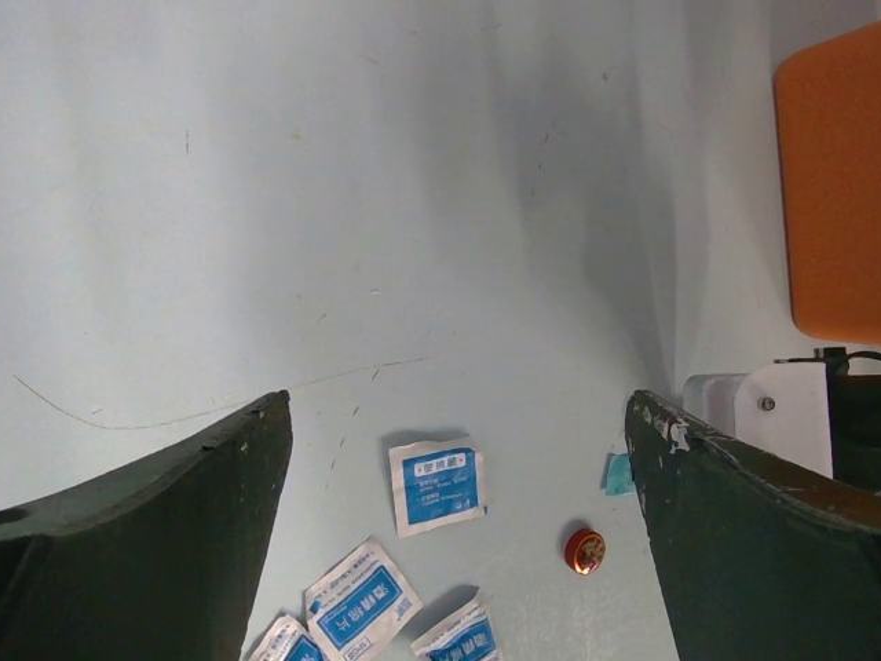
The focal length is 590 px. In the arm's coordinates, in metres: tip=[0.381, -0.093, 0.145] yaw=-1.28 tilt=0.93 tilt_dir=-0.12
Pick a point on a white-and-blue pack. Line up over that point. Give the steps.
White-and-blue pack: pixel (435, 467)
Going straight down, the gripper lands at: (316, 362)
Offset right in the picture ~ 0.059 m
Offset up in the picture ~ -0.055 m
Picture right, in the arm's axes = (cos(yaw), sin(yaw)) = (cos(-1.28), sin(-1.28)) = (0.287, -0.958)
Picture up, in the arm's axes = (-sin(yaw), cos(yaw)) = (0.958, 0.287)
Move = offset right * picture right + offset up * picture up = 0.059 * (0.287, -0.958) + (-0.055) * (0.958, 0.287) = (-0.036, -0.072) m
New position = tip + move = (0.381, -0.093) + (-0.036, -0.072) = (0.345, -0.165) m
Distance to move = sqrt((-0.036)**2 + (-0.072)**2) = 0.080 m
Lined up before moving (within 0.02 m)? 0.080 >= 0.02, so no
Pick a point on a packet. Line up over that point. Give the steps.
Packet: pixel (460, 634)
Going straight down, the gripper lands at: (316, 362)
Offset right in the picture ~ 0.075 m
Offset up in the picture ~ -0.148 m
Picture right, in the arm's axes = (cos(yaw), sin(yaw)) = (cos(-1.28), sin(-1.28)) = (0.287, -0.958)
Picture up, in the arm's axes = (-sin(yaw), cos(yaw)) = (0.958, 0.287)
Move = offset right * picture right + offset up * picture up = 0.075 * (0.287, -0.958) + (-0.148) * (0.958, 0.287) = (-0.120, -0.114) m
New position = tip + move = (0.381, -0.093) + (-0.120, -0.114) = (0.261, -0.207) m
Distance to move = sqrt((-0.120)**2 + (-0.114)**2) = 0.166 m
Lined up before moving (within 0.02 m)? 0.166 >= 0.02, so no
